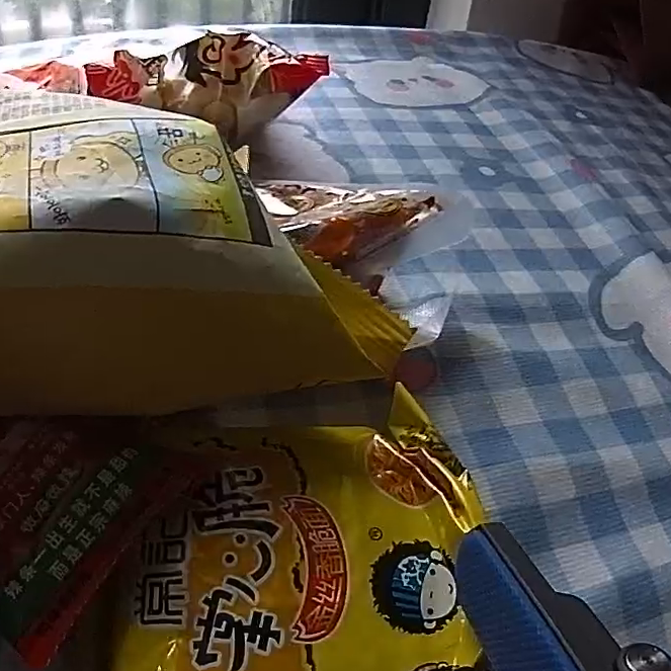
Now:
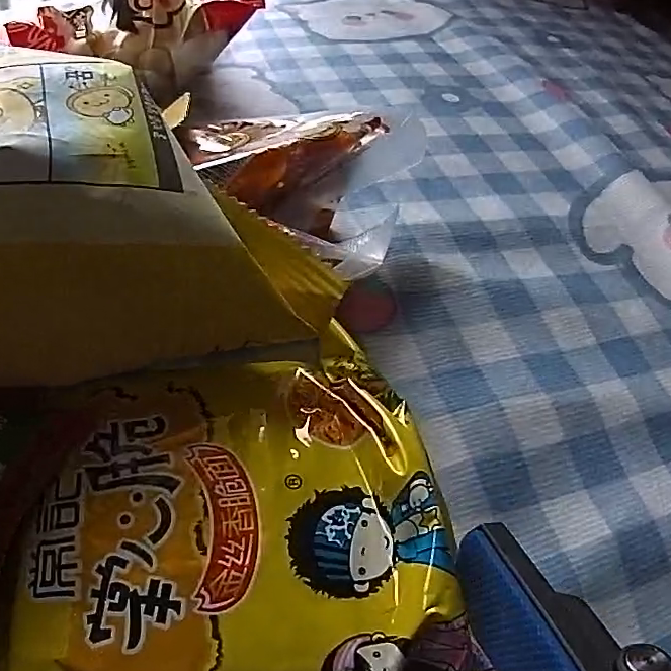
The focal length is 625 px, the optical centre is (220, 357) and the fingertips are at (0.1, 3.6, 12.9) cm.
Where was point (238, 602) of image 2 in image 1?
[329, 634]
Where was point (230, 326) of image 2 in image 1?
[309, 367]
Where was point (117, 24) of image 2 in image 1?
[186, 75]
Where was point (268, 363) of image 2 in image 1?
[349, 428]
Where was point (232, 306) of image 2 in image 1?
[312, 350]
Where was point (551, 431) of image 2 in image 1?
[565, 488]
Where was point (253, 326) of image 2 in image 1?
[329, 367]
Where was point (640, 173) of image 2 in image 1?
[655, 255]
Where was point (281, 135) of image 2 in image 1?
[345, 205]
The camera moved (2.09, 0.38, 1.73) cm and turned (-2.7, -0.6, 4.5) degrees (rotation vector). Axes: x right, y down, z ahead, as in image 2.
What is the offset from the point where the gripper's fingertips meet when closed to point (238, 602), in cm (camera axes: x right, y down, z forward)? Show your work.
Same point in image 1: (329, 634)
Lens distortion: too large to triangulate
Estimated depth ≈ 9.3 cm
Right of the camera ≈ 0.3 cm
Down from the camera ≈ 3.9 cm
From the fingertips = (right, down, depth) - fingertips = (0.3, 3.9, 9.3) - (0.1, 3.6, 12.9) = (0.2, 0.3, -3.6) cm
Between the fingers? maybe
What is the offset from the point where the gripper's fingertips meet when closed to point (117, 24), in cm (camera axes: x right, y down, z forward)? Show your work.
Same point in image 1: (186, 75)
Lens distortion: too large to triangulate
Estimated depth ≈ 23.0 cm
Right of the camera ≈ -4.3 cm
Down from the camera ≈ -13.8 cm
From the fingertips = (right, down, depth) - fingertips = (-4.3, -13.8, 23.0) - (0.1, 3.6, 12.9) = (-4.4, -17.4, 10.1) cm
Between the fingers? no
